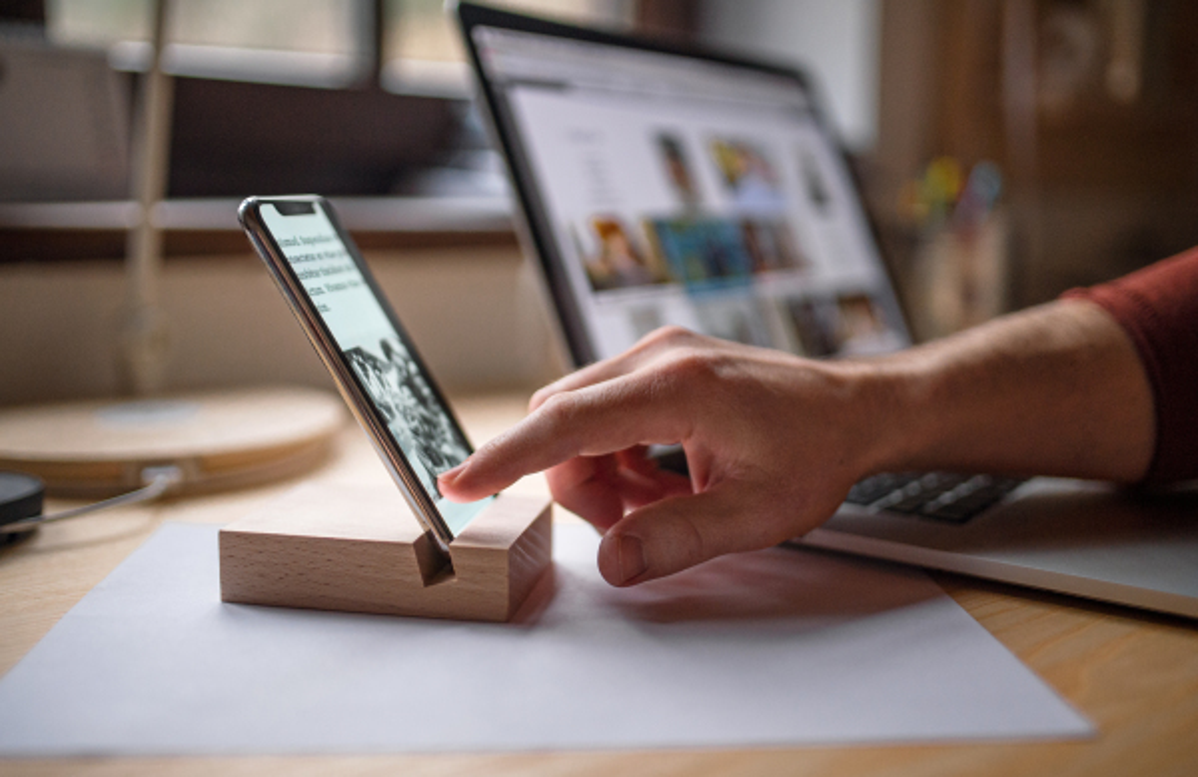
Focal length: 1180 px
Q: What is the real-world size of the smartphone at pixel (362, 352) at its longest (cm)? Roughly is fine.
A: 13 cm
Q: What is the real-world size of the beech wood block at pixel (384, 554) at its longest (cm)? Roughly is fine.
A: 11 cm
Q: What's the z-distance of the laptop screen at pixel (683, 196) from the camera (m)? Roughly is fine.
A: 0.63 m
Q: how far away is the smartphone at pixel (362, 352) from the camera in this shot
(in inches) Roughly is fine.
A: 15 in
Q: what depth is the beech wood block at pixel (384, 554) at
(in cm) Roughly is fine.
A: 37 cm
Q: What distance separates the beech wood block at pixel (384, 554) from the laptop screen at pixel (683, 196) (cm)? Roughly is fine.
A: 32 cm
